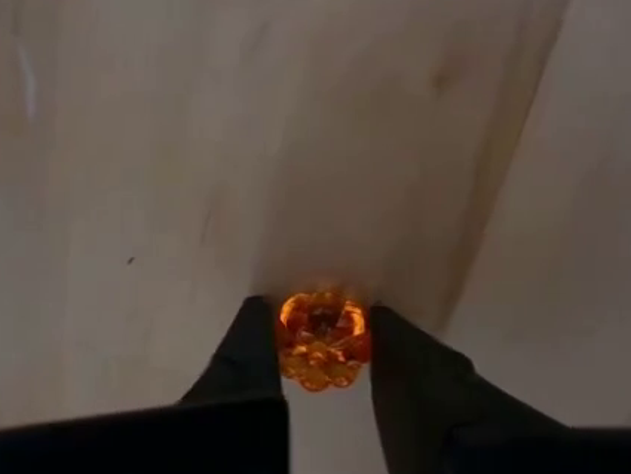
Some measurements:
Query: Quick one: point (3, 343) or point (541, 170), which is farther out from the camera?
[1] point (3, 343)
[2] point (541, 170)
Result: 1
Query: Quick one: the small orange trinket @ (321, 341) or point (25, 404), which is farther out from the camera?
[1] the small orange trinket @ (321, 341)
[2] point (25, 404)
Result: 2
Query: Determine whether point (576, 238) is located at a distance greater than 23 cm from the camera.
[1] Yes
[2] No
Result: 2
Query: In this picture, how far from the camera is point (60, 94)?
[1] 10.5 cm
[2] 20.4 cm
[3] 2.8 cm
[4] 5.4 cm
Result: 1
Query: Estimate how far from the lens point (149, 73) is.
[1] 3.2 cm
[2] 5.7 cm
[3] 18.0 cm
[4] 10.1 cm
Result: 4
Query: Quick one: depth of point (569, 201)?
[1] 18.4 cm
[2] 33.5 cm
[3] 10.1 cm
[4] 60.9 cm
Result: 3
Query: Please compute the straight-line distance between the small orange trinket @ (321, 341) and point (541, 170).
[1] 11.2 cm
[2] 41.6 cm
[3] 21.6 cm
[4] 5.8 cm
Result: 4
Query: How far apart, point to point, are point (149, 73) and point (569, 201)?
[1] 18.8 cm
[2] 9.3 cm
Result: 2
